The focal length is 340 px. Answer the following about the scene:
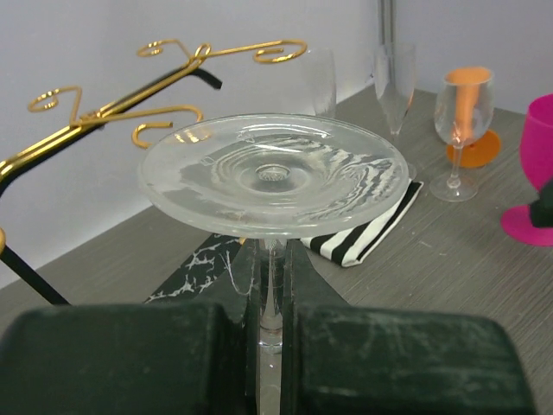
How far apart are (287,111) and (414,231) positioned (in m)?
0.449

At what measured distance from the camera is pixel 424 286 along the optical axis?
412mm

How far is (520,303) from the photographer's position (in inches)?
14.55

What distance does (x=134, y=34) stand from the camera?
56.4 centimetres

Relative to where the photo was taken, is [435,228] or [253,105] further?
[253,105]

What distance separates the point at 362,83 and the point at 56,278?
82.3cm

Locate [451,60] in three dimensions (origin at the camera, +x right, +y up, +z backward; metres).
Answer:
(0.394, 0.334, -0.756)

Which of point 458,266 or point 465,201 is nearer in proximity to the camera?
point 458,266

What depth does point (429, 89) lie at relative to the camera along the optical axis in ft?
2.758

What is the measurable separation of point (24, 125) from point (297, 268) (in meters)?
0.613

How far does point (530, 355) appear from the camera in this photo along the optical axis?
329mm

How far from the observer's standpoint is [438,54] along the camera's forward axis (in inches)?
30.41

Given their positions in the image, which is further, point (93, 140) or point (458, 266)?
point (93, 140)

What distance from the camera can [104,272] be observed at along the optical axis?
0.567 m

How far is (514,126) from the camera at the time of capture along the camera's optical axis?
607 millimetres

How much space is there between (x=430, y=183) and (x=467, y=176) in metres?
0.058

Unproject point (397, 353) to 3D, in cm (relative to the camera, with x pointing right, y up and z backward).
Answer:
(1.1, -1.4, -3.2)
